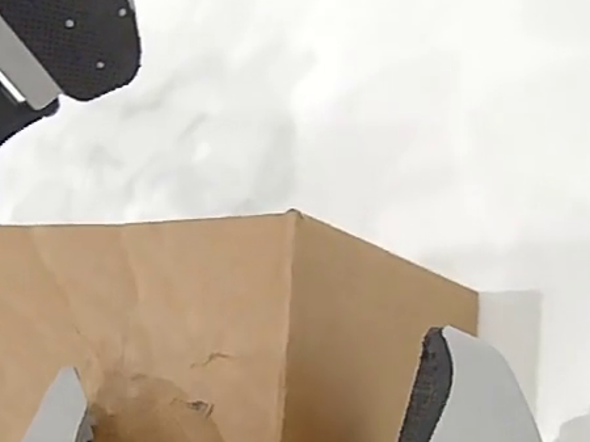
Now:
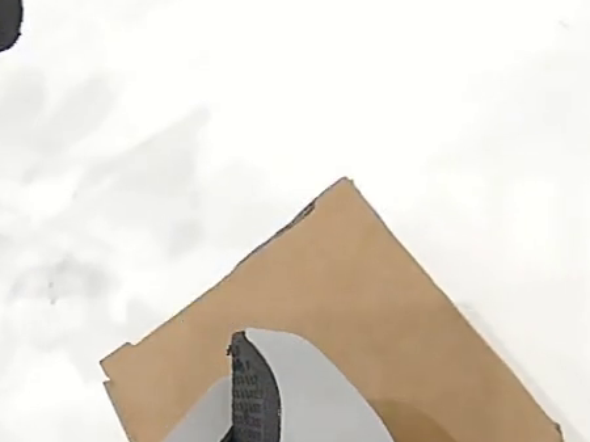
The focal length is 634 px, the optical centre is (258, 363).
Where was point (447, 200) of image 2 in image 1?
[371, 75]
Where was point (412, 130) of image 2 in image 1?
[331, 19]
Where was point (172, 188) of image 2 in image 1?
[149, 152]
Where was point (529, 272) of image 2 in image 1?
[455, 120]
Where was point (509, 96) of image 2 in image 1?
out of view
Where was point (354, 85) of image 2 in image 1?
out of view
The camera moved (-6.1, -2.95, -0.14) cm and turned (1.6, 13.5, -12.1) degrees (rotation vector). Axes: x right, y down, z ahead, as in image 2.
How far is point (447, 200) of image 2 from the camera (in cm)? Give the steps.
Same point in image 1: (371, 75)
Lens distortion: too large to triangulate
Estimated depth ~ 22.6 cm
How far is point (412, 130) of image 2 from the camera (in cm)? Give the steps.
Same point in image 1: (331, 19)
Lens distortion: too large to triangulate
Estimated depth ~ 24.1 cm
